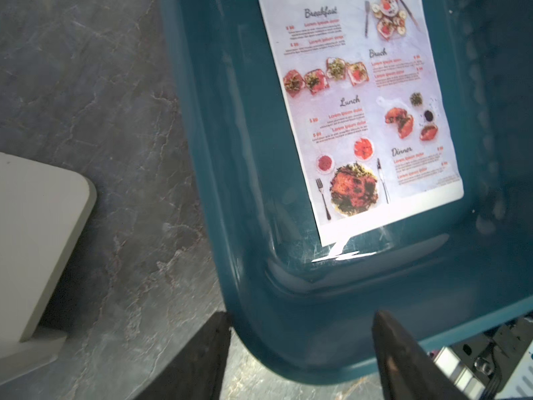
Aligning with the SPECIAL MENU sheet at pixel 352,49. Lateral correction? Vertical correction? No need to be exact.
right 43 mm / up 105 mm

How far forward of the tool tip is the SPECIAL MENU sheet at pixel 352,49, along the tool axis? No need to be exact.
137 mm

